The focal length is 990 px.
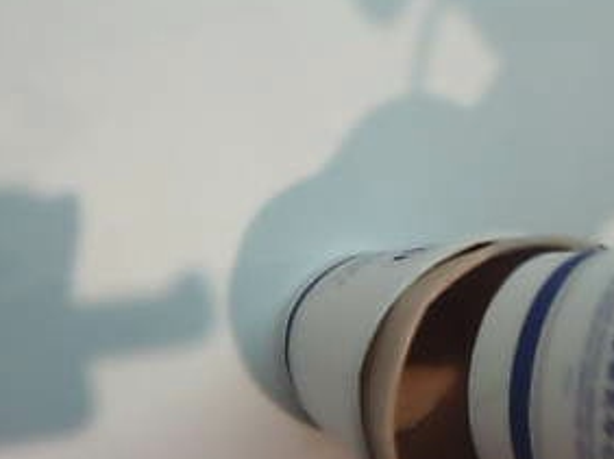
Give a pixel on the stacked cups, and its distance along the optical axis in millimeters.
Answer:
(377, 349), 213 millimeters

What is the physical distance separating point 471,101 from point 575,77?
0.139 ft

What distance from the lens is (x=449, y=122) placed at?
1.029 feet

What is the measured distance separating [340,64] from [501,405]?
144mm

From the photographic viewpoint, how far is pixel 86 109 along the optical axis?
275 mm

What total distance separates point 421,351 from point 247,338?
0.316 ft

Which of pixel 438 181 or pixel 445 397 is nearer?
pixel 445 397

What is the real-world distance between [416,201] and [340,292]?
0.222 feet

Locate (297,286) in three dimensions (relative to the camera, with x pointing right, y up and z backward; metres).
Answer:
(-0.003, -0.017, -0.298)

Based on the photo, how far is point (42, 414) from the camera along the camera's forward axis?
276 mm

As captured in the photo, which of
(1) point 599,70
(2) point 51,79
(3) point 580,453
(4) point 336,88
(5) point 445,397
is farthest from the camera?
(1) point 599,70

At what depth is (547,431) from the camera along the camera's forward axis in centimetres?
17.2

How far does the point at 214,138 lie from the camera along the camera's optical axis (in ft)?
0.943

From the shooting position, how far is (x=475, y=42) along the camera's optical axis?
1.034 feet

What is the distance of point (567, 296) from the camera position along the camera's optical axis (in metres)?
0.176

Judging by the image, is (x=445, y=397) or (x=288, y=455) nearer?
(x=445, y=397)

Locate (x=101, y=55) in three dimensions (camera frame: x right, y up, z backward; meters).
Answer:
(-0.057, 0.048, -0.275)

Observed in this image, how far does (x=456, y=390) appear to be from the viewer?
0.678 ft
